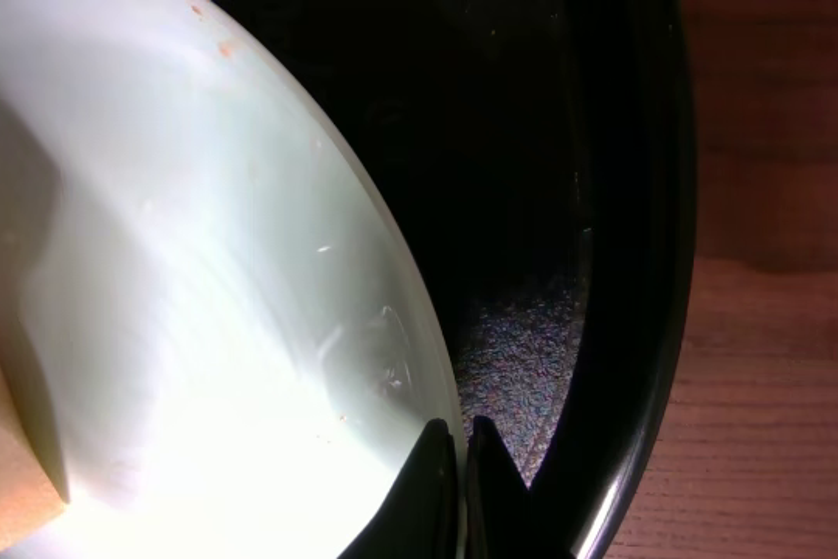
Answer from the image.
the sponge distance (gripper tips): 4 inches
